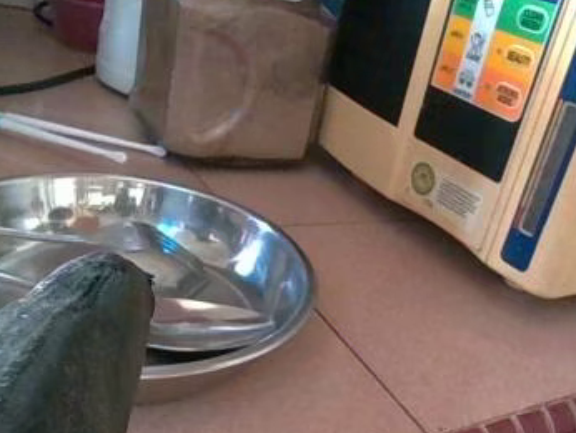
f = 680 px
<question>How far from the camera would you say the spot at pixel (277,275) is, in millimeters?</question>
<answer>About 312 mm.</answer>
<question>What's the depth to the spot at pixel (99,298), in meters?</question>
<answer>The camera is 0.083 m from the spot at pixel (99,298).</answer>
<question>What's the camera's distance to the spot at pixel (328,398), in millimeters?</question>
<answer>Roughly 273 mm.</answer>
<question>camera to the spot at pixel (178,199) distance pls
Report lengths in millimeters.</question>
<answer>That's 351 mm.</answer>
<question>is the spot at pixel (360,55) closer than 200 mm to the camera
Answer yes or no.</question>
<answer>No.</answer>
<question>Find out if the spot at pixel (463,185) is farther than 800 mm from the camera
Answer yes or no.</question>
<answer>No.</answer>
